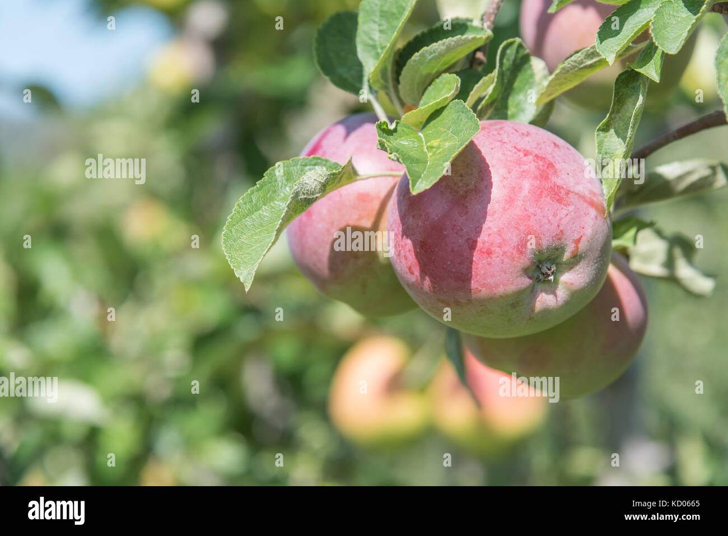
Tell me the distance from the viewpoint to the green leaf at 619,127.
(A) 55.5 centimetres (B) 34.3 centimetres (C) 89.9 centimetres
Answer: B
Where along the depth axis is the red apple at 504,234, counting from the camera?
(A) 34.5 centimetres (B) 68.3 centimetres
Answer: A
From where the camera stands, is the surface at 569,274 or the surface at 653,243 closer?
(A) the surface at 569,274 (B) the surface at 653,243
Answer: A
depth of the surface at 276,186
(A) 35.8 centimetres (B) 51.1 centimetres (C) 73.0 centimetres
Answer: A
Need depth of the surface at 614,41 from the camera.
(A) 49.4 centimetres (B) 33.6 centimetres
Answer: B
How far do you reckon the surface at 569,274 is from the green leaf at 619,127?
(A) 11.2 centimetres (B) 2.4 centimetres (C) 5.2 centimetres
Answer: C
